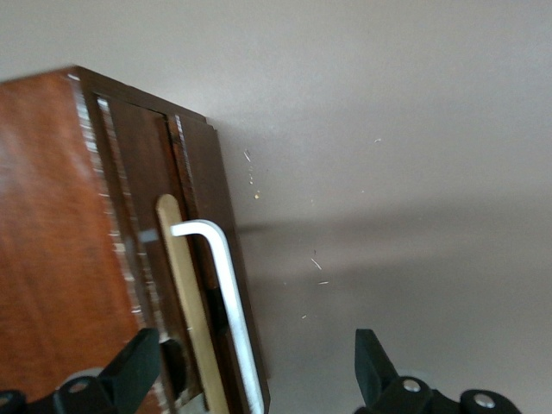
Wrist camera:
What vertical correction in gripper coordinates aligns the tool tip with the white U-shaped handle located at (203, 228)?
up by 4.7 cm
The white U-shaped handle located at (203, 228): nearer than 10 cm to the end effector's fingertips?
yes
